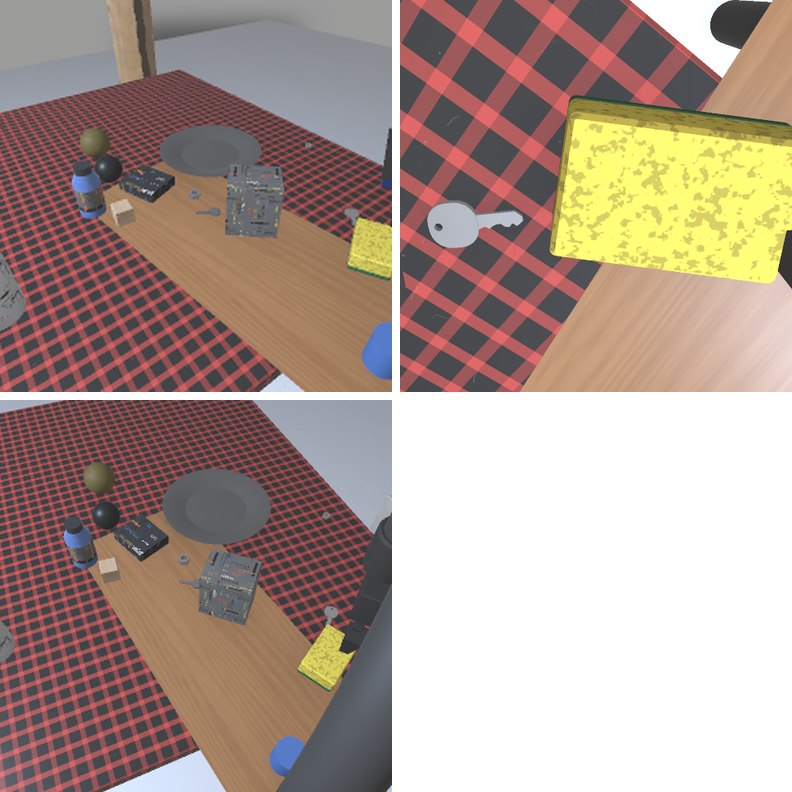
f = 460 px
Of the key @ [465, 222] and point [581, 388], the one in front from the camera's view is the key @ [465, 222].
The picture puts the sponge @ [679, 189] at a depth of 17 cm.
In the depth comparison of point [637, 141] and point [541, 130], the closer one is point [637, 141].
